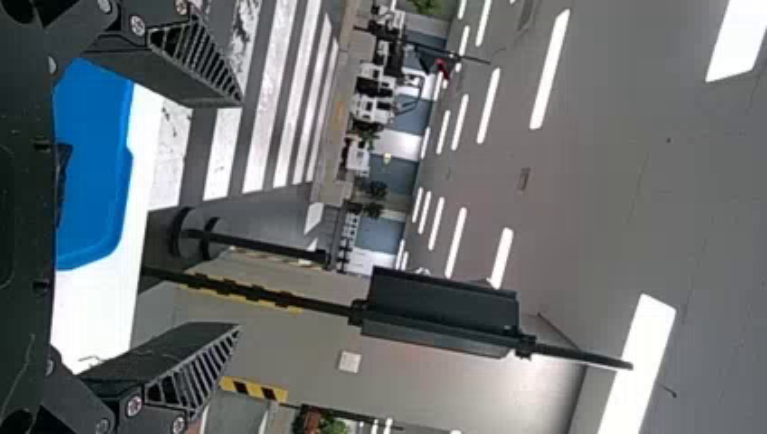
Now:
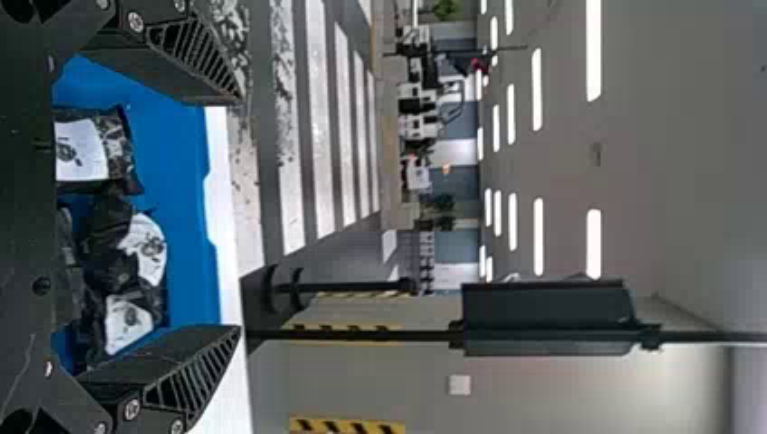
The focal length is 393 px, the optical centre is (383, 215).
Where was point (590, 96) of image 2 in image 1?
[532, 125]
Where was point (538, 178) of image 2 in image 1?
[469, 188]
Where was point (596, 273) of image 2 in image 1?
[496, 284]
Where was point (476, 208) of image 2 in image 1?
[406, 203]
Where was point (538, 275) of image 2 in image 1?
[446, 276]
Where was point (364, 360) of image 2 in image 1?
[262, 322]
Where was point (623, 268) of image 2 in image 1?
[520, 284]
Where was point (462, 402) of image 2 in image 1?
[348, 378]
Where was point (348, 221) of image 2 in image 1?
[277, 183]
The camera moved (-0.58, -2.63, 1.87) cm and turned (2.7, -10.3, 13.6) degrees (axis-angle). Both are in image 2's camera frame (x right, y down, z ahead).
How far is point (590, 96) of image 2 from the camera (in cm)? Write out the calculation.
Same point in image 1: (532, 125)
Lens distortion: small
Corrected for the turn = (532, 125) rotated by (-2.7, 10.3, -13.6) degrees = (590, 94)
Disparity in y = 94 - 96 = -2 px, too small to triangulate
Estimated depth: about 421.9 cm
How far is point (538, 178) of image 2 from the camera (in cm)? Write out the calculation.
Same point in image 1: (469, 188)
Lens distortion: small
Corrected for the turn = (469, 188) rotated by (-2.7, 10.3, -13.6) degrees = (539, 176)
Disparity in y = 176 - 178 = -2 px, too small to triangulate
Estimated depth: about 645.1 cm
